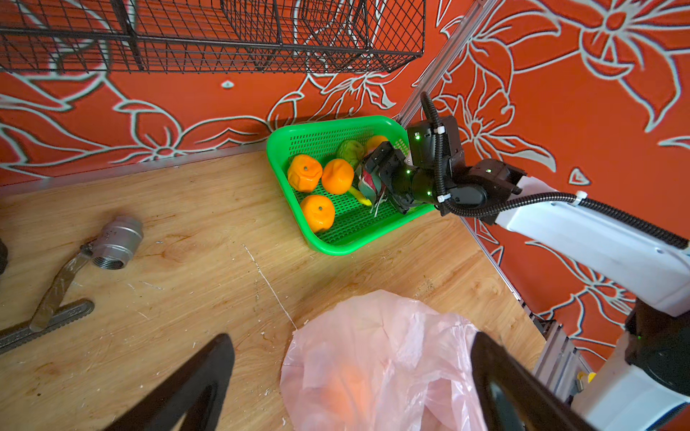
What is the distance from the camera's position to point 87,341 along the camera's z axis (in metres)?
0.31

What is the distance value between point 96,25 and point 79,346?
36.6 centimetres

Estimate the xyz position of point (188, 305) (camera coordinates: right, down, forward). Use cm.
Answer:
(-24.6, 14.0, 36.7)

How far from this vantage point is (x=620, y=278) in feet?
0.85

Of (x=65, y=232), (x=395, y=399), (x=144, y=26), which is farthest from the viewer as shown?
(x=65, y=232)

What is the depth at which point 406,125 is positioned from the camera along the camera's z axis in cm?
86.9

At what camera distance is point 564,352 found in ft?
2.07

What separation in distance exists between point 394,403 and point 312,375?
12.4cm

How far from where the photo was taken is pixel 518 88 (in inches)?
23.39

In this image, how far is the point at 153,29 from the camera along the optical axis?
0.31 m

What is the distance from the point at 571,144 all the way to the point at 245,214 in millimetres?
724

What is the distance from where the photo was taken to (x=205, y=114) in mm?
448

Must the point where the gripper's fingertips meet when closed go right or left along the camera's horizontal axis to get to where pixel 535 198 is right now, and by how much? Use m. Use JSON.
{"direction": "right", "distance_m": 0.217}

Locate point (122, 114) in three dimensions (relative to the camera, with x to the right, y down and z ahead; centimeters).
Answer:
(-35.3, -13.4, 37.3)

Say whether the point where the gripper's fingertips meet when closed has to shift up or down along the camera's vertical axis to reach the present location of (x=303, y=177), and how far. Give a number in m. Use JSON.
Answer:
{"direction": "up", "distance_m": 0.107}

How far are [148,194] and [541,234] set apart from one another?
59.5 cm

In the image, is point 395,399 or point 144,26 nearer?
point 395,399

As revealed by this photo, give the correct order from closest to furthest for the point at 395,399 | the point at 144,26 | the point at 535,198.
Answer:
the point at 395,399 < the point at 535,198 < the point at 144,26

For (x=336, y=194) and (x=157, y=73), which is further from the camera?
(x=336, y=194)

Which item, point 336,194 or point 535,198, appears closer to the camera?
point 535,198

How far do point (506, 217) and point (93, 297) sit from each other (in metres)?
0.56

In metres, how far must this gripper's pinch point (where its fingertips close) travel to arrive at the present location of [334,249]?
0.30

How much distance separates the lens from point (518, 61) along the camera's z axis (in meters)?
0.58

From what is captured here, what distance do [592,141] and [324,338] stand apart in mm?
659

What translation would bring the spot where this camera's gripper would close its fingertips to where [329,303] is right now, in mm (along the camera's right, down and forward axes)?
(-39, 117, 358)

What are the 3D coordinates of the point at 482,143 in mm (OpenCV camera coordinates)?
(378, -170, 696)

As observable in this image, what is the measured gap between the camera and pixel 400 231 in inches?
23.70
